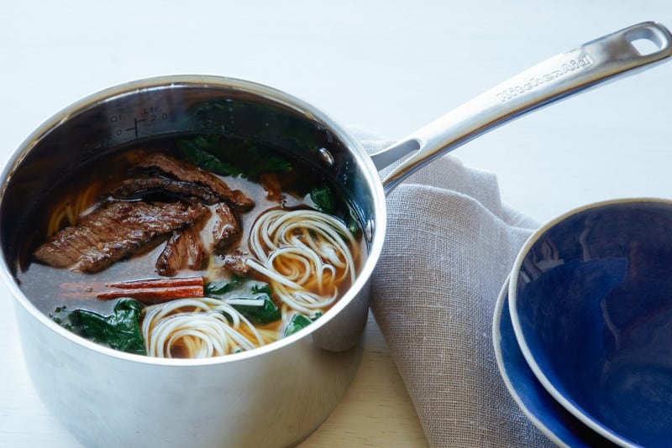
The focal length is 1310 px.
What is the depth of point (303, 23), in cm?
85.9
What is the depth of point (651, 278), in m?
0.65
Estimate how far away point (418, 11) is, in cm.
87.9
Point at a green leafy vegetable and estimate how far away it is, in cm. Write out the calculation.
Pixel: (234, 162)
Endpoints: (177, 147), (291, 169)
Span in the image = sqrt((291 - 177)**2 + (169 - 147)**2) = 116 px
Physical span ~ 6.2 cm
Depth = focal length * physical span / span in the image = 1310 * 6.2 / 116 = 70.0 cm
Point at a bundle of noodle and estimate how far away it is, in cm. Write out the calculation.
Pixel: (199, 329)
Endpoints: (142, 327), (271, 334)
Span in the image = sqrt((271 - 142)**2 + (334 - 327)**2) = 129 px
Physical span ~ 6.1 cm
Depth = focal length * physical span / span in the image = 1310 * 6.1 / 129 = 61.9 cm
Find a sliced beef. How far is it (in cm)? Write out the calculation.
Pixel: (115, 233)
Endpoints: (38, 258), (204, 206)
Span in the image = sqrt((204 - 38)**2 + (258 - 206)**2) = 174 px
Physical span ~ 8.7 cm
Depth = focal length * physical span / span in the image = 1310 * 8.7 / 174 = 65.5 cm
